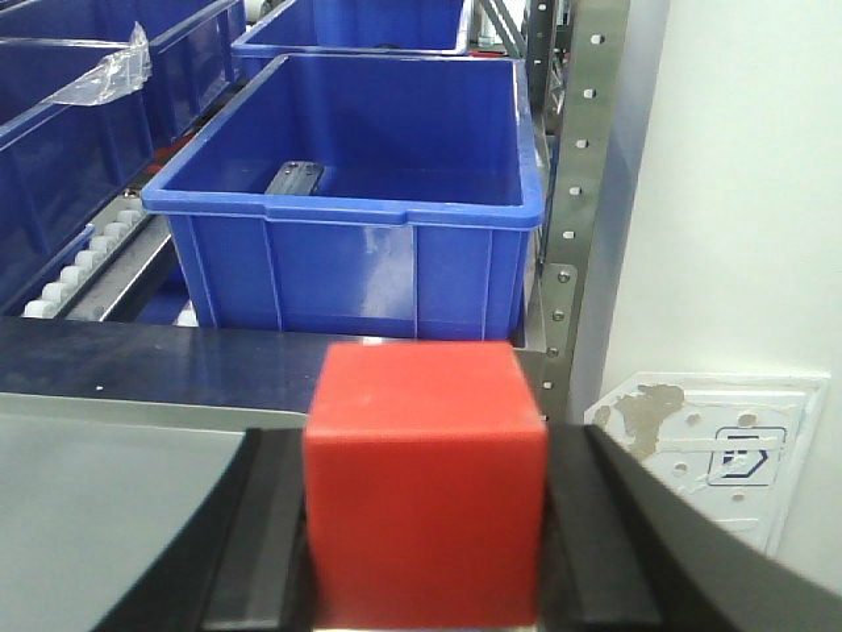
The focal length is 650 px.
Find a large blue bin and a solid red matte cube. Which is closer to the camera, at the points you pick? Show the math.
Large blue bin: at (408, 242), depth ≈ 57.2 cm
Solid red matte cube: at (425, 435), depth ≈ 8.3 cm
Comparison: 8.3 < 57.2
Closer to the camera: solid red matte cube
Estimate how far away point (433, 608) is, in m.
0.097
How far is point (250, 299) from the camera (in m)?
0.629
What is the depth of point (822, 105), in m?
0.701
